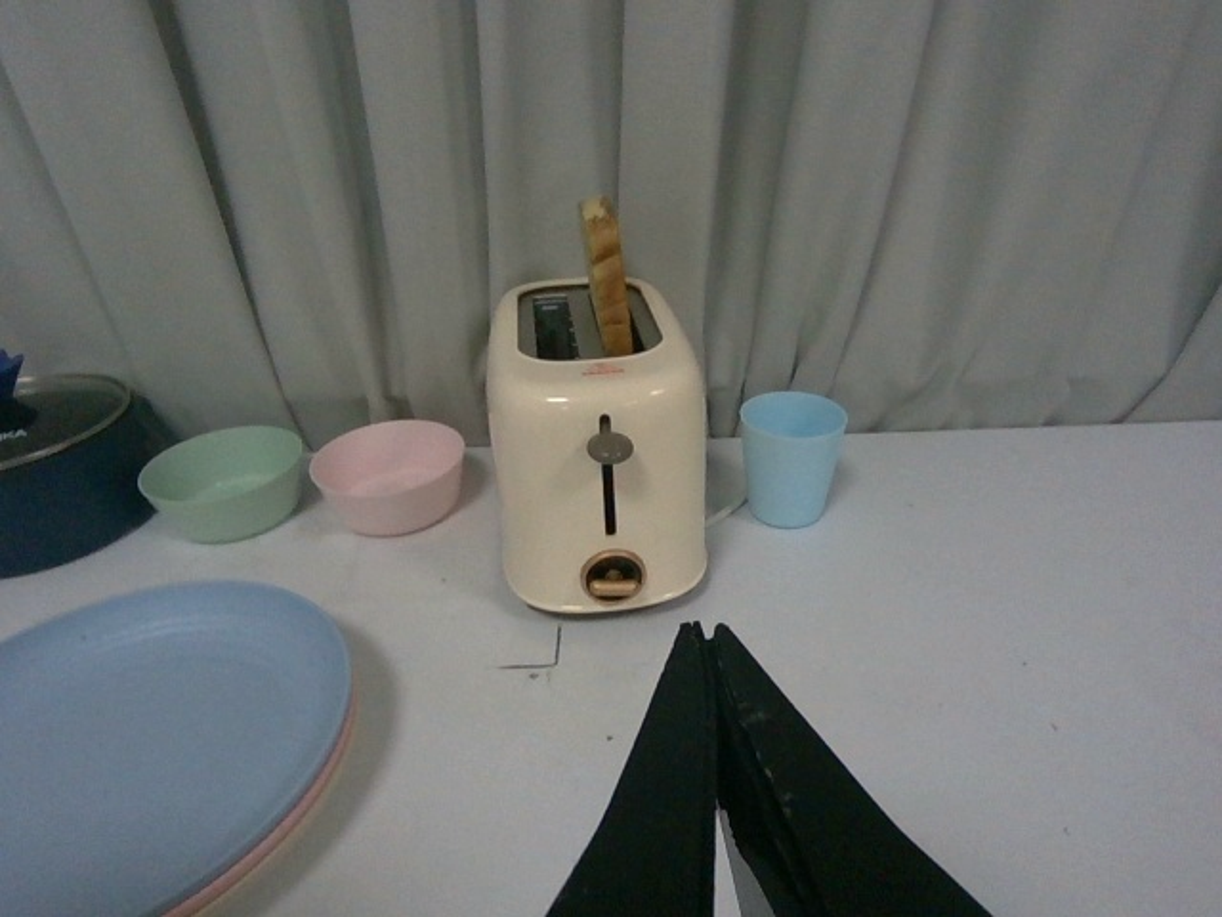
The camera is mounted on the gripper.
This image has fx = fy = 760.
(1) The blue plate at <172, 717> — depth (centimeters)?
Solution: About 41.2 cm
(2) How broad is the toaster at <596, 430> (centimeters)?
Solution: About 12.4 cm
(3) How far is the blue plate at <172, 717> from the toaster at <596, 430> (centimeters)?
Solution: About 28.0 cm
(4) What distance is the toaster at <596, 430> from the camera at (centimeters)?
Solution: About 41.3 cm
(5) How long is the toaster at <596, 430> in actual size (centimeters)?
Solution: About 18.3 cm
